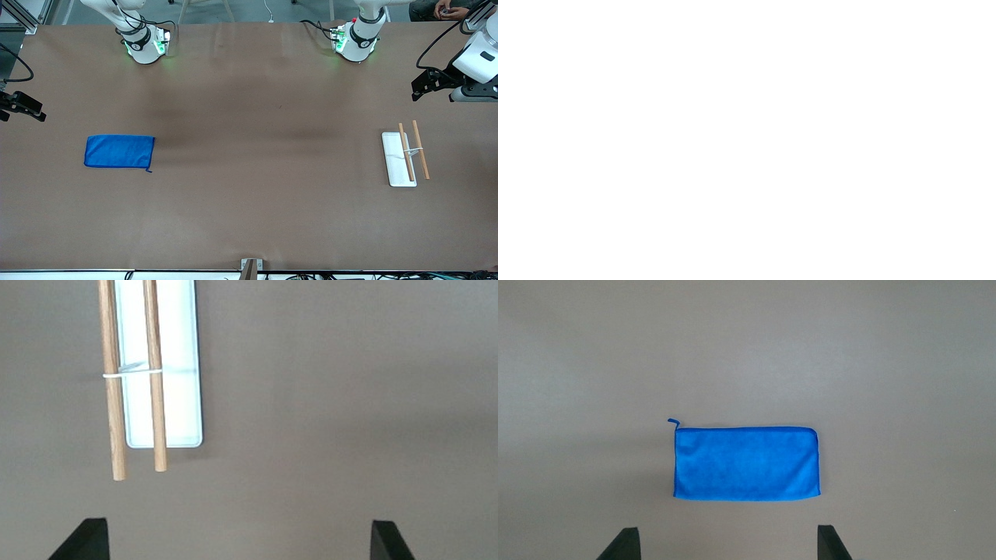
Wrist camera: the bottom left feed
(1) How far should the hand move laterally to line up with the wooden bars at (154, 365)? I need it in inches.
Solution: About 4.6 in to the left, I think.
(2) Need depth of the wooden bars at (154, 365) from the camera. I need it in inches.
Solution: The depth is 19.8 in.
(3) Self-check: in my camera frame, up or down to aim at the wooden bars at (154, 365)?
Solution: Up in the wrist-cam view.
